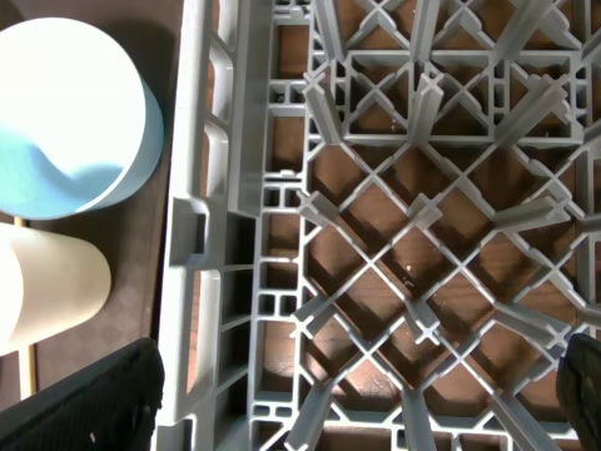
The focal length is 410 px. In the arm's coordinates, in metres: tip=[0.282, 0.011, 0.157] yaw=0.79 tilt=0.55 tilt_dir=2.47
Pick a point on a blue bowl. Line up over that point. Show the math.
Blue bowl: at (50, 113)
Going straight down, the gripper lands at: (372, 308)
Error right in the image ≈ -0.219 m
Error up in the image ≈ 0.130 m
Image right, in the arm's axes = (cos(yaw), sin(yaw)) = (cos(0.79), sin(0.79)) = (0.704, 0.710)
Image up, in the arm's axes = (-sin(yaw), cos(yaw)) = (-0.710, 0.704)
Move = error right × image right + error up × image up = -0.219 × (0.704, 0.710) + 0.130 × (-0.710, 0.704) = (-0.246, -0.064) m
Goal = tip + move = (0.282, 0.011) + (-0.246, -0.064) = (0.036, -0.053) m
Length of the move = √((-0.246)² + (-0.064)²) = 0.254 m
Lined up already (within 0.02 m)? 0.254 ≥ 0.02, so no
